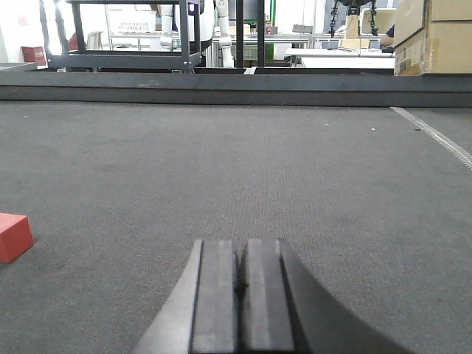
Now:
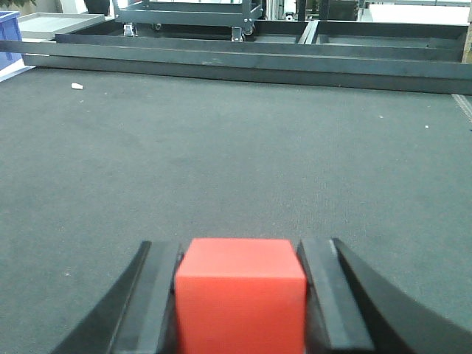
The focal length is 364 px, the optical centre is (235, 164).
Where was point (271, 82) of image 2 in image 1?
[213, 103]
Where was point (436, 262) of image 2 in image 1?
[414, 236]
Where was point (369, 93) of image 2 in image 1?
[312, 108]
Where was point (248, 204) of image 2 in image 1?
[192, 200]
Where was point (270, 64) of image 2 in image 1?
[211, 84]
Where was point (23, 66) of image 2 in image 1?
out of view
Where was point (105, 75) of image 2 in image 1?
[27, 103]
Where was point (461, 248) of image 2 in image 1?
[436, 222]
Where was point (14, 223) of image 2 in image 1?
out of view
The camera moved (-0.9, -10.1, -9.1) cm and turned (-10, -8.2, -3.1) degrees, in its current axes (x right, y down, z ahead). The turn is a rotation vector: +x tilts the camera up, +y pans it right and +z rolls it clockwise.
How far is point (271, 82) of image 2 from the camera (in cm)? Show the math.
Same point in image 1: (213, 103)
Lens distortion: small
Corrected for the turn = (213, 103) rotated by (10, 8.2, 3.1) degrees = (271, 35)
Shift in y = 35 - 82 = -47 px
Pixels from centre = 35 - 164 = -129 px
Depth = (focal length * move down - pixels from centre * move ahead) / shift = (364 * (-10.1) - (-129) * (-9.1)) / (-47) = (-3676.4 - 1173.9) / (-47) = -4850.3 / (-47) = 103.2 cm
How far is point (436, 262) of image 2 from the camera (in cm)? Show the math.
Same point in image 1: (414, 236)
Lens distortion: small
Corrected for the turn = (414, 236) rotated by (10, 8.2, 3.1) degrees = (476, 186)
Shift in y = 186 - 262 = -76 px
Pixels from centre = 186 - 164 = 22 px
Depth = (focal length * move down - pixels from centre * move ahead) / shift = (364 * (-10.1) - 22 * (-9.1)) / (-76) = (-3676.4 - (-200.2)) / (-76) = -3476.2 / (-76) = 45.7 cm
